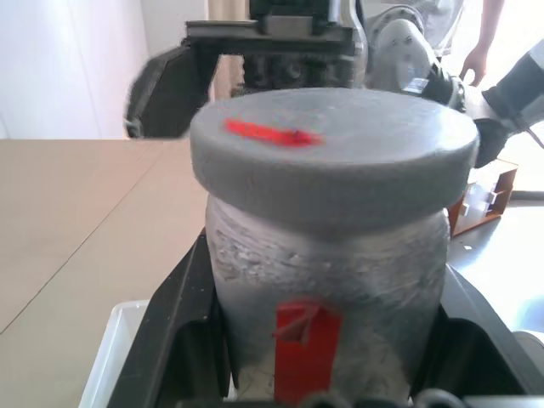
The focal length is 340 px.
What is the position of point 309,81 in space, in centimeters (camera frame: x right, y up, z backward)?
(1.5, 5.3, -14.1)

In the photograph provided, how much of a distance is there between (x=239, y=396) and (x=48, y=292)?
335 millimetres

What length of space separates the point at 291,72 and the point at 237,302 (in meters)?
0.11

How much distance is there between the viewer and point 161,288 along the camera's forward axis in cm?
6.6

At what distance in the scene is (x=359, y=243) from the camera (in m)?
0.06

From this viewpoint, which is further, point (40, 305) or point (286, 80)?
point (40, 305)

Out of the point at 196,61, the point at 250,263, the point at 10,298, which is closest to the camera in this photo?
the point at 250,263

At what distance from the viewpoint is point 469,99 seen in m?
0.31

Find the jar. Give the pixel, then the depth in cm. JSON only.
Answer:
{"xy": [327, 289], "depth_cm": 5.6}

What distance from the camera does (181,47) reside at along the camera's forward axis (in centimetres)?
12.4

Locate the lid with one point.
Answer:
(332, 153)

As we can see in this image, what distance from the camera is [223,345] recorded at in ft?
0.22

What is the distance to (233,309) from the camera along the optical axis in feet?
0.20

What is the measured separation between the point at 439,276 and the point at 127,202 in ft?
1.62

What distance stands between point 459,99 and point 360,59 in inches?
8.07

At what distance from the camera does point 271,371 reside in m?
0.06

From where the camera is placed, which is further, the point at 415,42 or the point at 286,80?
the point at 415,42

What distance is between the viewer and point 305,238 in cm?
5.6

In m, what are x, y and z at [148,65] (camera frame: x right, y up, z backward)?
(-0.041, 0.045, -0.106)
